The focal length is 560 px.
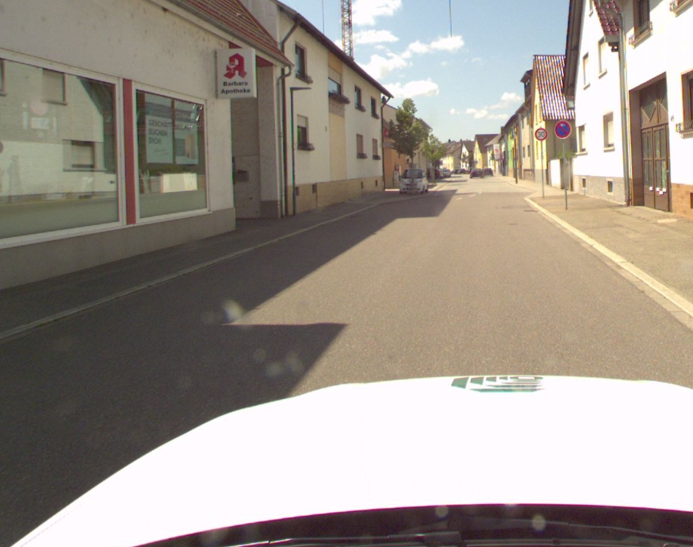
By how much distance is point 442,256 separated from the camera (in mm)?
9673

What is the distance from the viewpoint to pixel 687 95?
36.5ft

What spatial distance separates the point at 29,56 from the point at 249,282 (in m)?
4.73

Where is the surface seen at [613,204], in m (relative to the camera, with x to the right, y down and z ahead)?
(8.87, -2.09, 17.35)

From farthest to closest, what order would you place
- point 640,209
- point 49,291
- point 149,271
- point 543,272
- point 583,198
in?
point 583,198
point 640,209
point 149,271
point 49,291
point 543,272

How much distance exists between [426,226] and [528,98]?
117 feet

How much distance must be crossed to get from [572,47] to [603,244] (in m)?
16.6

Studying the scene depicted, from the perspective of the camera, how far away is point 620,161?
17073mm

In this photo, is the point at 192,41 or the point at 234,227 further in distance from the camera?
the point at 234,227

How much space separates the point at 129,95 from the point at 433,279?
24.4 ft

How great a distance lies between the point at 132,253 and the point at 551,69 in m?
37.5

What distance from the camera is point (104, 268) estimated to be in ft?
35.4

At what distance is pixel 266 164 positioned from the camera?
19496 millimetres

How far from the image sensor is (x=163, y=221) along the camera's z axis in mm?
13035

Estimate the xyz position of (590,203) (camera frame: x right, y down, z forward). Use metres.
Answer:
(8.85, -2.34, 19.14)

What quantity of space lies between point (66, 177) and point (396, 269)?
21.0ft

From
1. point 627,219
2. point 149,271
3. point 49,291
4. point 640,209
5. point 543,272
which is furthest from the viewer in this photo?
point 640,209

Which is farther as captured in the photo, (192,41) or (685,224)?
(192,41)

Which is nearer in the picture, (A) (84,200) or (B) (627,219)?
(A) (84,200)

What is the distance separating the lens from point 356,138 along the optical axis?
103 ft

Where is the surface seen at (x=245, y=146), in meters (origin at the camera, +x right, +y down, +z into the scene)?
(-3.27, -4.27, 19.95)

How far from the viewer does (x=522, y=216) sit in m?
16.4

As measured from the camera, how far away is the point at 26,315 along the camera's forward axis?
7.86 m
